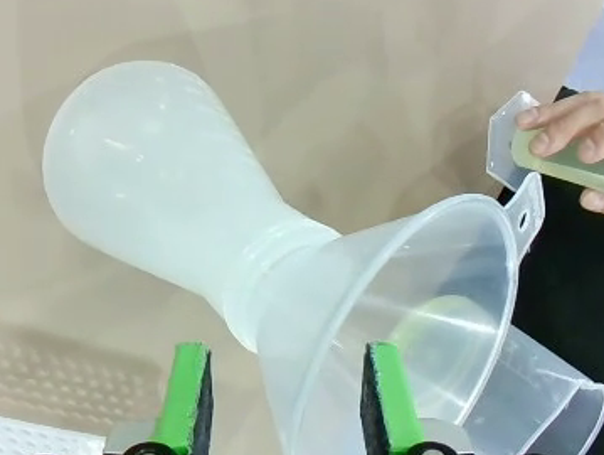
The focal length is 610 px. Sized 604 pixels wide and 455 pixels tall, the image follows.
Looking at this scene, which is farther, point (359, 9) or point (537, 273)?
point (537, 273)

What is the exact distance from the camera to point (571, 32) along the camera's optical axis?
0.492 m

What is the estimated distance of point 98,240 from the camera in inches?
11.05

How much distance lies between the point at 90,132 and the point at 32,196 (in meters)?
0.059

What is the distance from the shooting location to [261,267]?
0.592 ft

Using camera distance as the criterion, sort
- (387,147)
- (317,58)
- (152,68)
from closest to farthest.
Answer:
(152,68)
(317,58)
(387,147)

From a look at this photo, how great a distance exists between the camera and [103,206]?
25.4cm

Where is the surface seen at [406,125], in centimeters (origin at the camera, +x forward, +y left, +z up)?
(42.2, -7.4, 7.1)

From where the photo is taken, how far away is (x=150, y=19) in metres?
0.295

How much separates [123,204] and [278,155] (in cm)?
14.8

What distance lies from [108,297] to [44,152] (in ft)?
0.322

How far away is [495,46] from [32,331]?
382 millimetres

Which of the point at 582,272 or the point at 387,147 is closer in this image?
the point at 387,147

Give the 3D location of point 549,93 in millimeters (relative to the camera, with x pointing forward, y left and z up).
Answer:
(502, -220, 118)

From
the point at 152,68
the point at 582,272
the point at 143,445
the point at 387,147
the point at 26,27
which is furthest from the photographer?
the point at 582,272

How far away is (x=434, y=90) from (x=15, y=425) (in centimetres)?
36.0

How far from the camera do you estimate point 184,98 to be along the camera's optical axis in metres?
0.279

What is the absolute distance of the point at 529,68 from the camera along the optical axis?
18.68 inches

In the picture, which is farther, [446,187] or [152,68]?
[446,187]

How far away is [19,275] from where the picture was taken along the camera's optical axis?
1.007 feet

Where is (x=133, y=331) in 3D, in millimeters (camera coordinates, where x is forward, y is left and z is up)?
(363, 103, -64)

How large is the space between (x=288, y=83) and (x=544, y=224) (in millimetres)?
276

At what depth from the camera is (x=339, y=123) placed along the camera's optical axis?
15.27 inches
